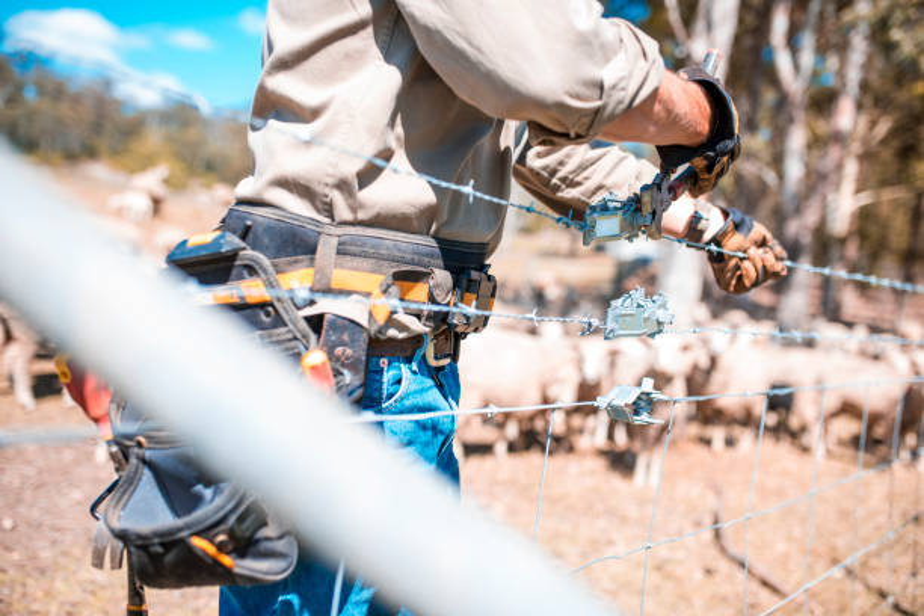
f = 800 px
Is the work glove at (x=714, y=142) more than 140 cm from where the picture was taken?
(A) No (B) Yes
A
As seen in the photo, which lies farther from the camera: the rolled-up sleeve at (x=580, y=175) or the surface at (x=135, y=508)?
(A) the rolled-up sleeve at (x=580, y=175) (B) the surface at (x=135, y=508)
A
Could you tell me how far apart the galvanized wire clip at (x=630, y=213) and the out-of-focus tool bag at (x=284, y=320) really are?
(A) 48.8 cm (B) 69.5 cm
A
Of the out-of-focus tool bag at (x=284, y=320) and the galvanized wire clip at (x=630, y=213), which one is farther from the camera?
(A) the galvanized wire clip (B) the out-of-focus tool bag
A
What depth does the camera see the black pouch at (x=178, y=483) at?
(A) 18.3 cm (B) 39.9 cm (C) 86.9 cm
C
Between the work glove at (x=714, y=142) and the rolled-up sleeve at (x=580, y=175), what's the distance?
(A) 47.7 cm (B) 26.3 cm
B
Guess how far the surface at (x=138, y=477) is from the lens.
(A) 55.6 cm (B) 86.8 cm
B
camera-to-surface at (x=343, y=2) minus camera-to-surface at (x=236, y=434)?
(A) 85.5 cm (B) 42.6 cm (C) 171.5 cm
B
